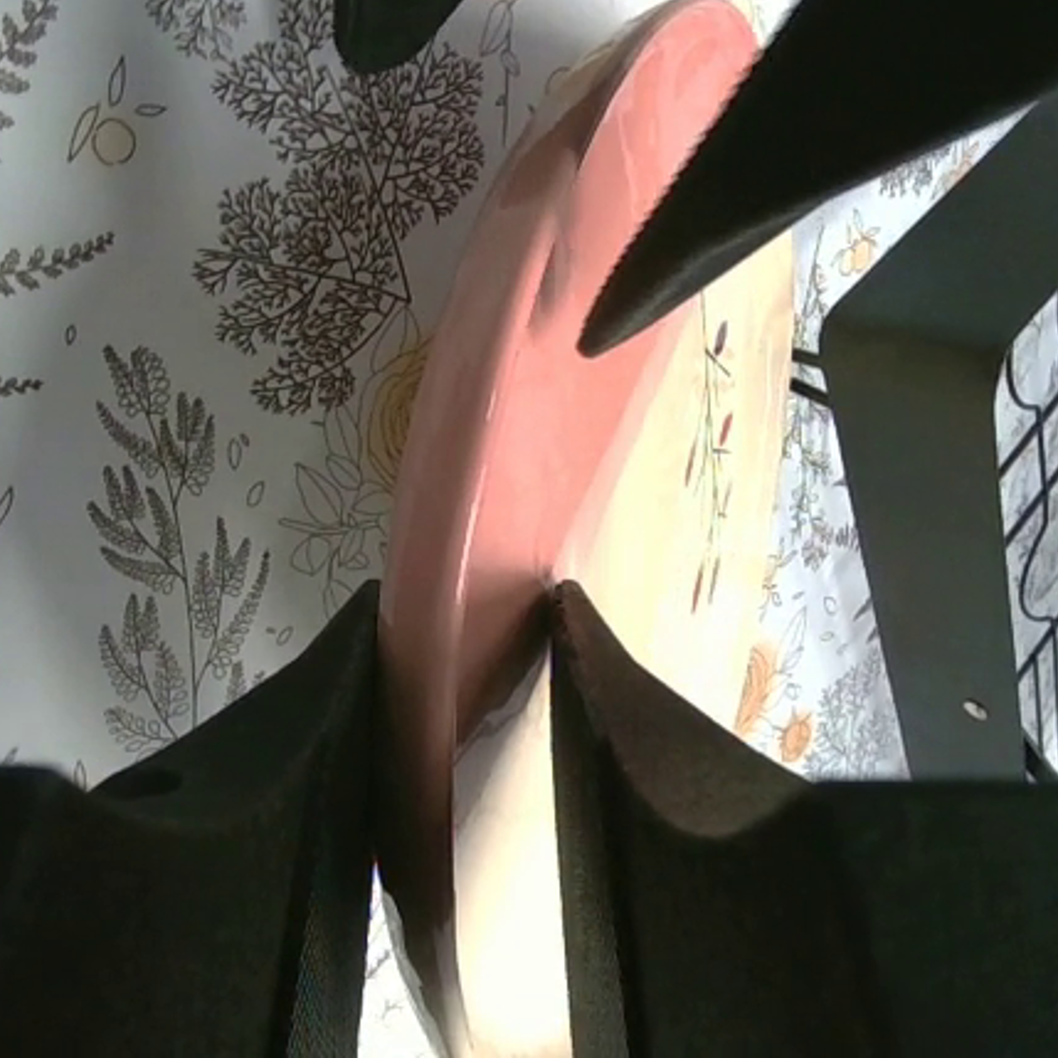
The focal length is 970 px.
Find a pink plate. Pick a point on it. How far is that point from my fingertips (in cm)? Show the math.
Where the fingertips would meet: pixel (467, 602), depth ≈ 14.9 cm
Pink plate: pixel (501, 516), depth ≈ 13.6 cm
Ahead = object depth - fingertip depth = 13.6 - 14.9 = -1.3 cm
Right of the fingertips ≈ 0.5 cm
Down from the fingertips ≈ -1.4 cm
Total distance = √(ahead² + right² + down²) = √((-1.3)² + 0.5² + (-1.4)²) = 2.0 cm
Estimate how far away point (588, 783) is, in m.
0.076
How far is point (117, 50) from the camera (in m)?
0.159
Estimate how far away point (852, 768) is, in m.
0.408
